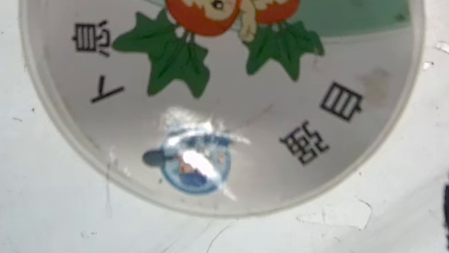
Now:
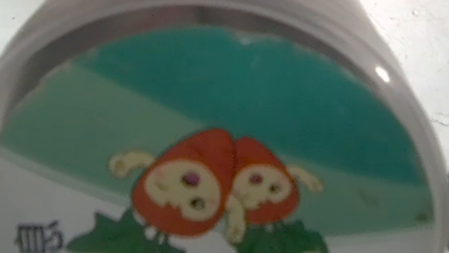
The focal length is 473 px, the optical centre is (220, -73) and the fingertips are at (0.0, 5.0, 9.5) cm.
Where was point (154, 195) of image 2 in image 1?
out of view
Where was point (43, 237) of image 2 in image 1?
[94, 34]
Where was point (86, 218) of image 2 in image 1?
[129, 17]
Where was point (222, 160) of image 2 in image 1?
out of view
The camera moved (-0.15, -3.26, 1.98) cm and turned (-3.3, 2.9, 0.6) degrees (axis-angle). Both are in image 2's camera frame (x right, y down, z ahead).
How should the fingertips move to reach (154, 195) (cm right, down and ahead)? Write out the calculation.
Same point in image 1: out of view, so can't triangulate
Depth ≈ 7.6 cm
Right of the camera ≈ -1.1 cm
Down from the camera ≈ 4.0 cm
Offset = (right, down, depth) - fingertips = (-1.1, 4.0, 7.6) - (0.0, 5.0, 9.5) = (-1.1, -1.0, -1.9) cm
Between the fingers? maybe
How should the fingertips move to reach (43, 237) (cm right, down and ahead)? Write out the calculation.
Same point in image 1: (94, 34)
Lens distortion: small
Corrected for the turn = (94, 34) rotated by (3.3, -2.9, -0.6) degrees = (71, 8)
Parallax in y = 8 - 237 = -229 px
Pixels from centre = 8 - (-73) = 81 px
Depth = (focal length × move down - pixels from centre × move ahead) / parallax = (473 × (-3.26) - 81 × 1.98) / (-229) = (-1541.98 - 160.38) / (-229) = -1702.36 / (-229) = 7.4 cm
Right of the camera ≈ -2.8 cm
Down from the camera ≈ 4.6 cm
Offset = (right, down, depth) - fingertips = (-2.8, 4.6, 7.4) - (0.0, 5.0, 9.5) = (-2.8, -0.4, -2.1) cm
Between the fingers? maybe
